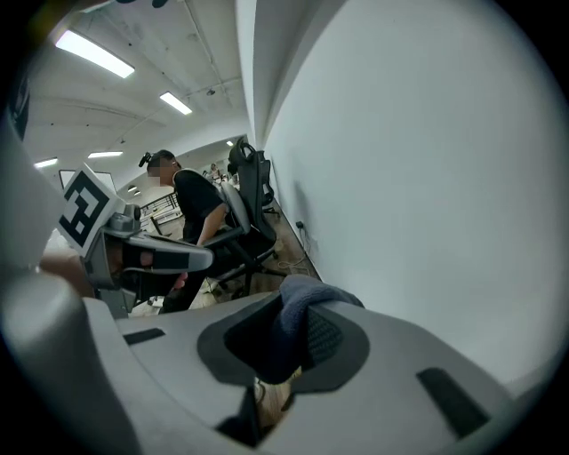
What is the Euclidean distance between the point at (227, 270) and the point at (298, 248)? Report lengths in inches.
35.4 in.
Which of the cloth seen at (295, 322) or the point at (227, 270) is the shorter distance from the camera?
The cloth seen at (295, 322).
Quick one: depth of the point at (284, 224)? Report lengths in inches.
84.9 in.
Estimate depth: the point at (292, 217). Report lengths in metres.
1.567 m.
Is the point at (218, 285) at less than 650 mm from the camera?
Nope.
